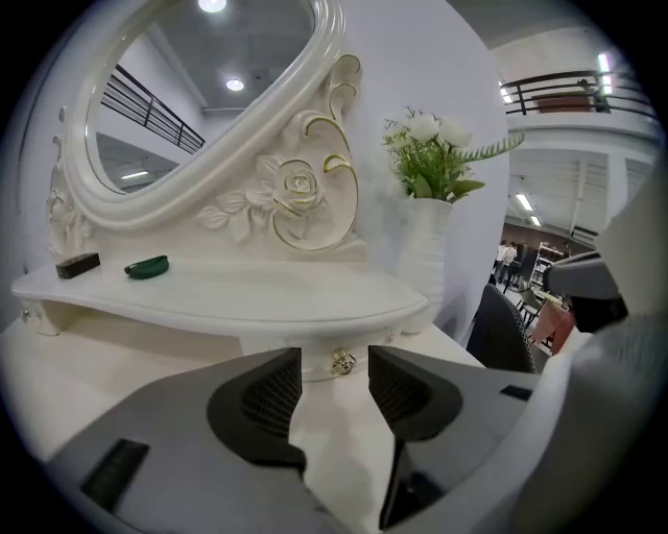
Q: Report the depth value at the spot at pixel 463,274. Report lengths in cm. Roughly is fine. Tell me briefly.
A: Maybe 43 cm.
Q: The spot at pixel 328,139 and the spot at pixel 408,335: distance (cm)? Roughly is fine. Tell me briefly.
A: Close to 31 cm.
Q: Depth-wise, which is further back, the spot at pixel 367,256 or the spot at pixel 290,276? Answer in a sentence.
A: The spot at pixel 367,256 is farther.
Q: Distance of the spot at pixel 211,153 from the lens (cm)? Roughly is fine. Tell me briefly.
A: 13 cm, roughly.
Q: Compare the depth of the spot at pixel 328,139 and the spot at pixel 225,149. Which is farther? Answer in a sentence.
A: The spot at pixel 328,139 is more distant.
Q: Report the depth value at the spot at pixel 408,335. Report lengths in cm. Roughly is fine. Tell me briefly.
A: Close to 22 cm.
